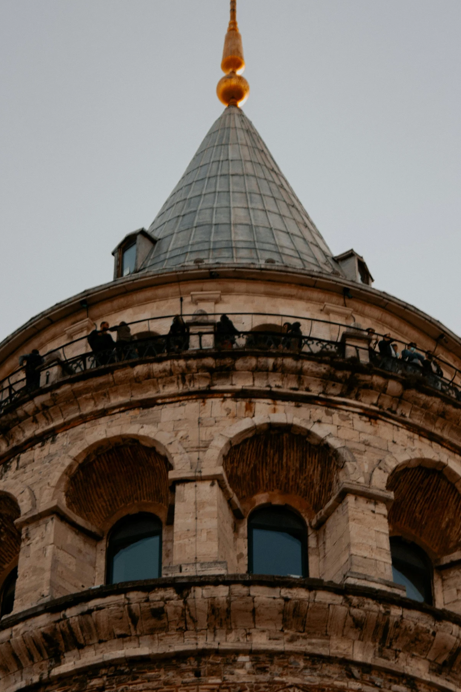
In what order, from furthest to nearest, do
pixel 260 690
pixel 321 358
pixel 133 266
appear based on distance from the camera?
pixel 133 266
pixel 321 358
pixel 260 690

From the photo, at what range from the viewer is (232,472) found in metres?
30.0

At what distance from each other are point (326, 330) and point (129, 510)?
5307 mm

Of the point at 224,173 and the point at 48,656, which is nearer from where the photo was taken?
the point at 48,656

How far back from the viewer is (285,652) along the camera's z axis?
26.5 m

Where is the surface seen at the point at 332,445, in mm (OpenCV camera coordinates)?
(1591, 1545, 30073)

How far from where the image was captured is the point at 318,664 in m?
26.5

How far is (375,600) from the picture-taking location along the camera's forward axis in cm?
2716

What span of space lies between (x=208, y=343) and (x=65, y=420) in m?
2.86

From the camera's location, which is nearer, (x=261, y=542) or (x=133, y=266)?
(x=261, y=542)

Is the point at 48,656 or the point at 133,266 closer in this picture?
the point at 48,656

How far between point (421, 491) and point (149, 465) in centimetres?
437

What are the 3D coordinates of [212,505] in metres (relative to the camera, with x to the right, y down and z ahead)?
(-0.27, 2.38, 28.85)

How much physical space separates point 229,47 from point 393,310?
45.5 feet

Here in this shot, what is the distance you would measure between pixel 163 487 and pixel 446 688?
5.83 meters

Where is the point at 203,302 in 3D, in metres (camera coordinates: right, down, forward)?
(-0.48, -0.77, 33.96)

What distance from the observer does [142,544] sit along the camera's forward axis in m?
30.2

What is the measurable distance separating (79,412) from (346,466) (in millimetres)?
4570

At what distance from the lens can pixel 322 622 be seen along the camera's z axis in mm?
26913

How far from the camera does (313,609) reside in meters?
26.9

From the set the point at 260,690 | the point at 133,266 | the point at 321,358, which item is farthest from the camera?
the point at 133,266

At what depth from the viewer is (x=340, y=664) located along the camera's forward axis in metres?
26.6

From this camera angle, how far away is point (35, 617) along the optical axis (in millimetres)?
27477
